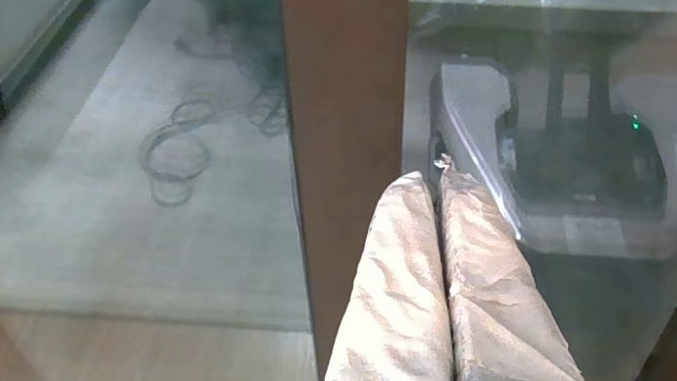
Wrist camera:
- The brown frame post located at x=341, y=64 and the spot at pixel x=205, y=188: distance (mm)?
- about 227 mm
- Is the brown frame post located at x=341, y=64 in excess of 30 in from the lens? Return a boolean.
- false
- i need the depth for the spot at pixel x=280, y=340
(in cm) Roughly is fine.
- about 83 cm
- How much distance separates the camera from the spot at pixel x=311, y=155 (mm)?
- about 513 mm
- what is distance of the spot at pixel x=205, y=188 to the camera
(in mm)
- about 616 mm
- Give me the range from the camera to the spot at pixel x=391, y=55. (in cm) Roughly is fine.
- about 44 cm
